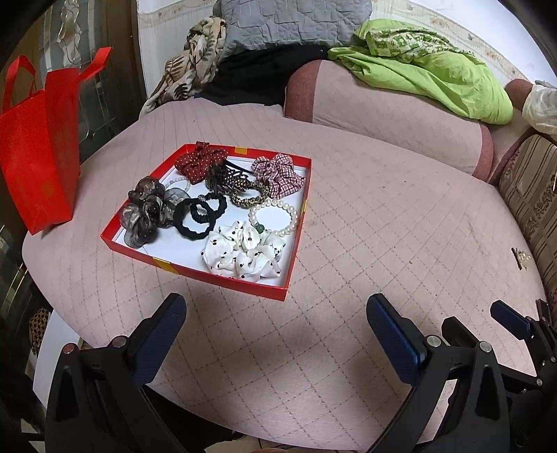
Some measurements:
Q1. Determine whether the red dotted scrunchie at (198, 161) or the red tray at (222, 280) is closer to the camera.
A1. the red tray

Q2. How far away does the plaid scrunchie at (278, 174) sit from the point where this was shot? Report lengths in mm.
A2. 318 mm

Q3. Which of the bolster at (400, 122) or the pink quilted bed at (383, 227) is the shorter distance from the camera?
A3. the pink quilted bed

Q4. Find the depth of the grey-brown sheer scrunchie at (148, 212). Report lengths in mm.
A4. 229 mm

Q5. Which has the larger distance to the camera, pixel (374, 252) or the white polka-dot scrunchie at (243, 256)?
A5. pixel (374, 252)

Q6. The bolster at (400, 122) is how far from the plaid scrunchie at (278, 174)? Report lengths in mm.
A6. 488 mm

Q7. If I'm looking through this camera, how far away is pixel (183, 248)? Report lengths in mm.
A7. 250 mm

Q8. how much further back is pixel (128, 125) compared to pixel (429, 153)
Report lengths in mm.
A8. 306 mm

